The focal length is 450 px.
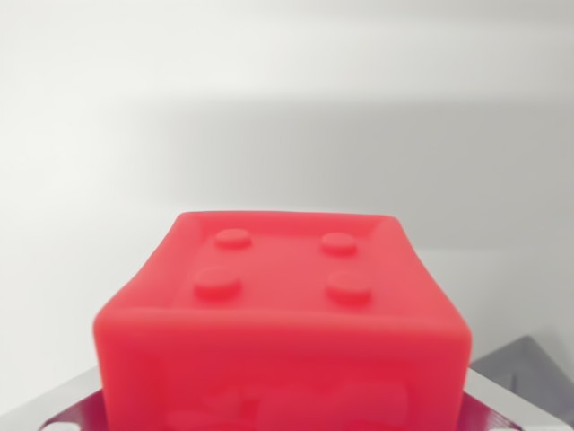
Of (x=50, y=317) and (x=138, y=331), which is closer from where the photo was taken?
(x=138, y=331)

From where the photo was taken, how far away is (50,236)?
207 mm

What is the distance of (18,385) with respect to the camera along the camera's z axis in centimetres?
22.9

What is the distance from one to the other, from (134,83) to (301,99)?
70 mm

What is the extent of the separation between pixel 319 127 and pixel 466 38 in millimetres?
68

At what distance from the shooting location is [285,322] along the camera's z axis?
6.6cm

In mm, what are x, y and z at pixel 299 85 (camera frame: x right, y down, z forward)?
(2, -54, 188)

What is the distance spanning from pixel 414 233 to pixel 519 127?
62 millimetres

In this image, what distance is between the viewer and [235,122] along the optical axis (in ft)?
0.632

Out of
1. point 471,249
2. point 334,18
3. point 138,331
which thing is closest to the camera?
point 138,331

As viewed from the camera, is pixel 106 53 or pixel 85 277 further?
pixel 85 277

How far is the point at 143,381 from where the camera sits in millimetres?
68

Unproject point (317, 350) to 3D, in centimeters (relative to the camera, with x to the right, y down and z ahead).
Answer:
(0.3, 1.9, 6.6)

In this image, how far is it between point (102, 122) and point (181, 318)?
0.500 feet

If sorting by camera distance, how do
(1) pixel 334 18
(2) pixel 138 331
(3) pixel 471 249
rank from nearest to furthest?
(2) pixel 138 331
(1) pixel 334 18
(3) pixel 471 249

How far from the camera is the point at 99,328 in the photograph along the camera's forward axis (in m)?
0.066

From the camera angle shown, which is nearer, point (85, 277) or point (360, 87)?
point (360, 87)

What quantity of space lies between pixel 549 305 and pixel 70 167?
0.743 ft

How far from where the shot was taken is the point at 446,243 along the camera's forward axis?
207mm

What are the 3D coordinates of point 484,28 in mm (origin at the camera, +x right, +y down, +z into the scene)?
(76, -75, 182)

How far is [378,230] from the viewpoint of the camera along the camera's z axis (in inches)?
4.01

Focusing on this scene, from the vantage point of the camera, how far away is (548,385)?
194 mm
